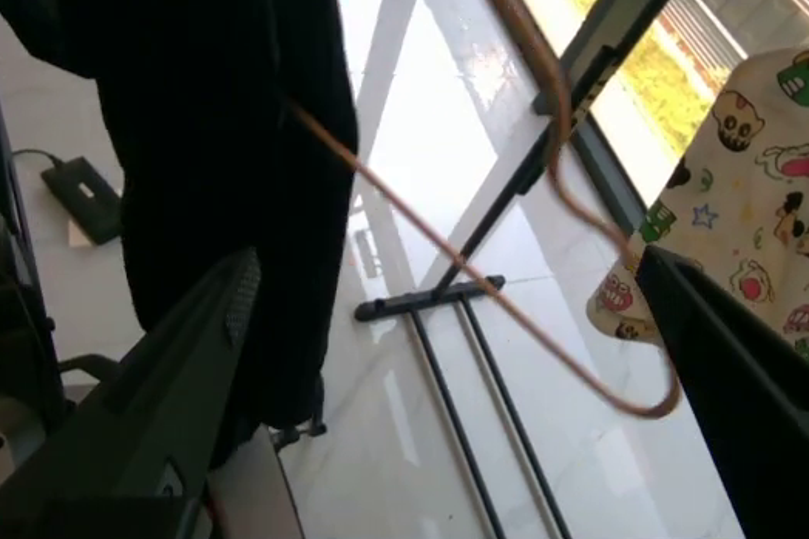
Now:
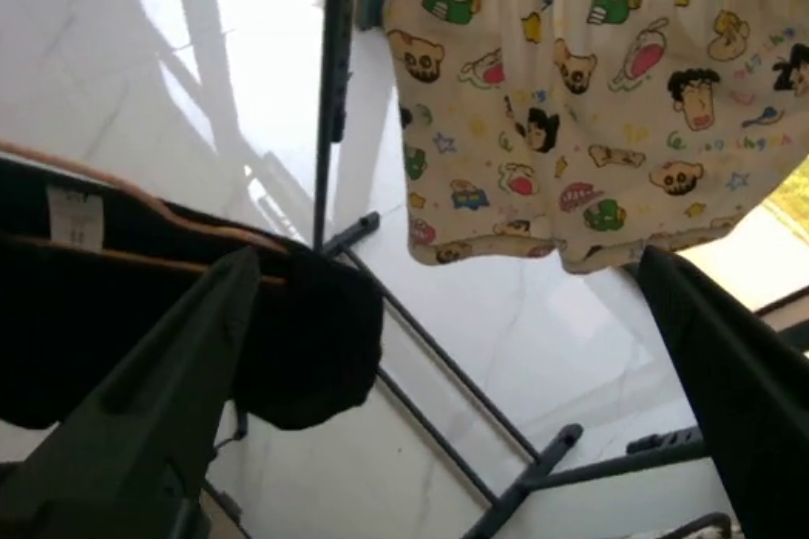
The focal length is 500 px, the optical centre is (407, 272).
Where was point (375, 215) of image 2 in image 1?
[501, 279]
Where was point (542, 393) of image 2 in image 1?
[612, 521]
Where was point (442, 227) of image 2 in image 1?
[641, 300]
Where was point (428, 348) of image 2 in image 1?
[511, 426]
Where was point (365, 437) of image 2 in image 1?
[422, 489]
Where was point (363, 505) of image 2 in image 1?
out of view
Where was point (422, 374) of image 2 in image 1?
[497, 449]
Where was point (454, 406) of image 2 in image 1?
[518, 496]
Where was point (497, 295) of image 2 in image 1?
[595, 402]
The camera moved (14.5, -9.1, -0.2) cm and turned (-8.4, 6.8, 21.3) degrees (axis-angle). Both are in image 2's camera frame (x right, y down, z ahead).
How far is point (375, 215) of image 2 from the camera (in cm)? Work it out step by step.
Same point in image 1: (501, 279)
Lens distortion: small
Without the rotation = (501, 279) rotated by (8.4, -6.8, -21.3) degrees = (425, 183)
Parallax in x = 425 − 375 = 50 px
Pixels from centre = 425 − 407 = 18 px
Depth = (focal length × move right − pixels from centre × move ahead) ÷ parallax = (500 × 14.5 − 18 × (-0.2)) ÷ 50 = (7250 − (-3.6)) ÷ 50 = 7253.6 ÷ 50 = 145.1 cm
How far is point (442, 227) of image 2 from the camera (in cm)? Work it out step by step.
Same point in image 1: (641, 300)
Lens distortion: small
Without the rotation = (641, 300) rotated by (8.4, -6.8, -21.3) degrees = (557, 155)
Parallax in x = 557 − 442 = 115 px
Pixels from centre = 557 − 407 = 150 px
Depth = (focal length × move right − pixels from centre × move ahead) ÷ parallax = (500 × 14.5 − 150 × (-0.2)) ÷ 115 = (7250 − (-30)) ÷ 115 = 7280 ÷ 115 = 63.3 cm
